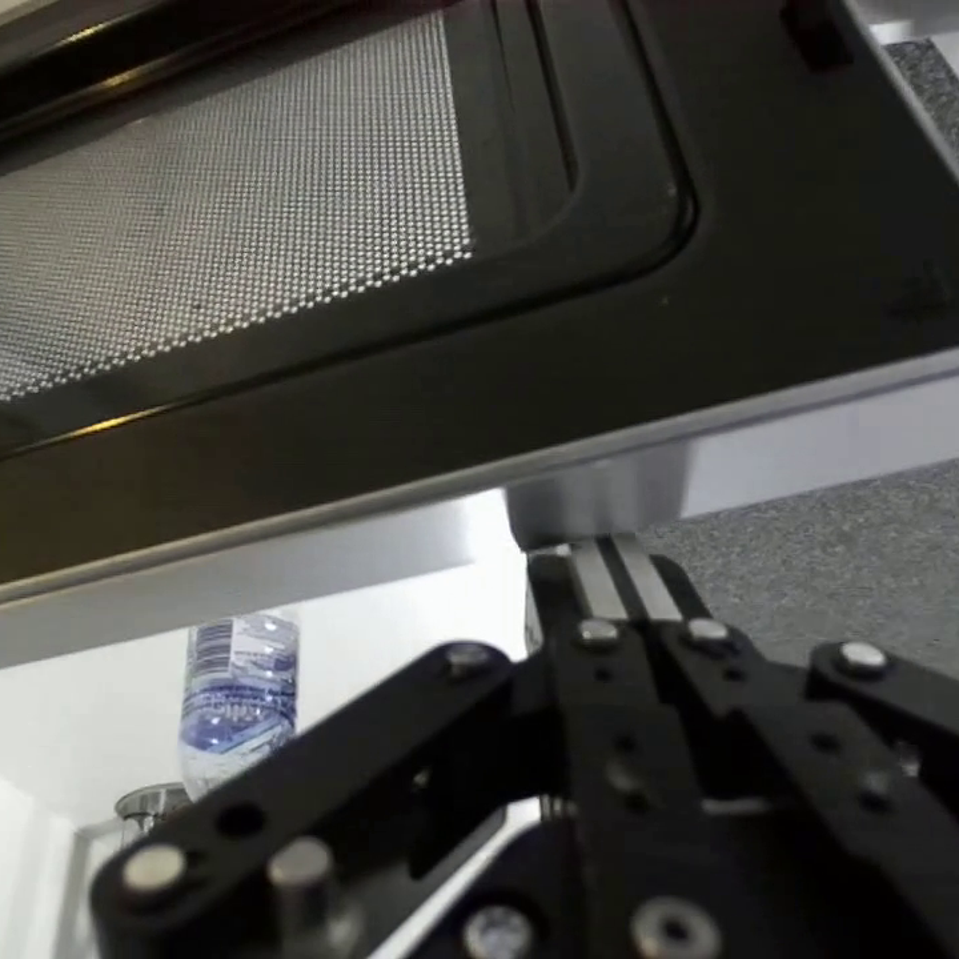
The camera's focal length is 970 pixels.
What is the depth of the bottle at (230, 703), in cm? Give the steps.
Actual size ≈ 7.4 cm
Edge pixels: (182, 702), (297, 706)
Size in the image = √((297 − 182)² + (706 − 702)²) = 115 px
Depth = focal length × actual size / size in the image = 970 × 7.4 / 115 = 62.4 cm
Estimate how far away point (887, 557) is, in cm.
227.5
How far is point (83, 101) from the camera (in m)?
0.338
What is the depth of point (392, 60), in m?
0.277
